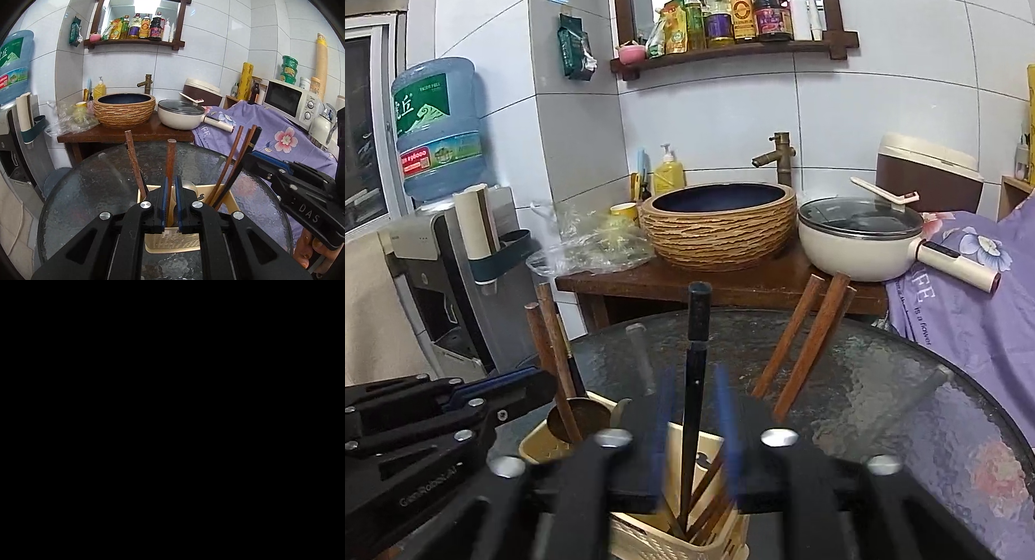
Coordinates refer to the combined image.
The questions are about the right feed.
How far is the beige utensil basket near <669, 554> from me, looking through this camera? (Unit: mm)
156
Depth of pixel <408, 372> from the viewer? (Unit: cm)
83.3
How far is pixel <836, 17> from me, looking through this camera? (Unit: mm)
706
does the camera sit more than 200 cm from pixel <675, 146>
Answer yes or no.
No
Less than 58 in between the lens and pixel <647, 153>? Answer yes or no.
Yes
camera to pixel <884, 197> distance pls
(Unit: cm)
62.8
